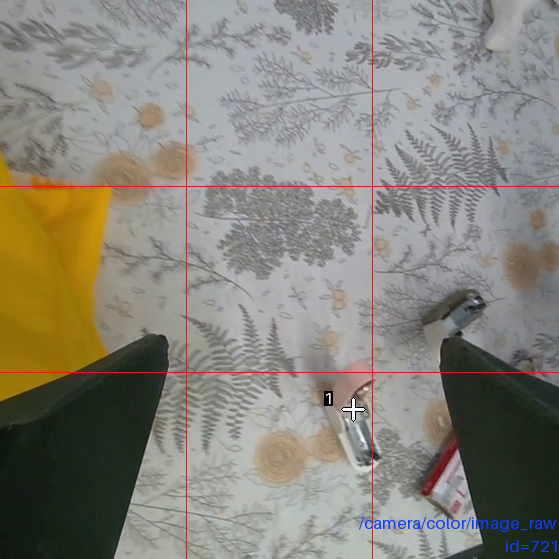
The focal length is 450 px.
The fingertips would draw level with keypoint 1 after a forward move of 6.4 centimeters.
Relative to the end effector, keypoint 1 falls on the right.
